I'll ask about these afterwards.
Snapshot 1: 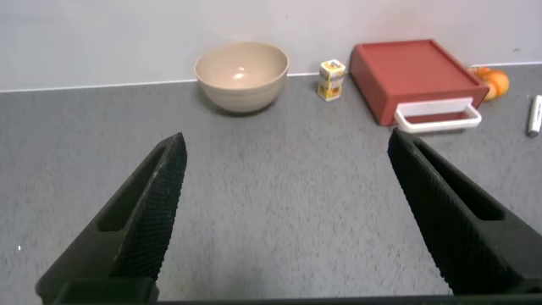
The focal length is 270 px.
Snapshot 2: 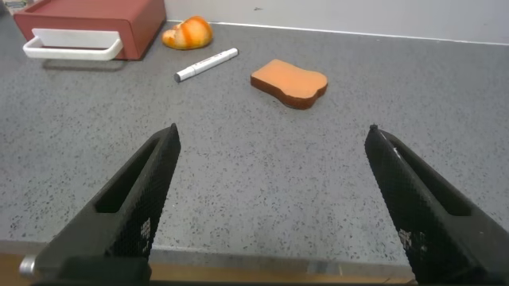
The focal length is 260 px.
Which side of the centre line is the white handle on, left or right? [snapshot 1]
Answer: Right.
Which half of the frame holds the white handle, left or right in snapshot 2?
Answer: Left.
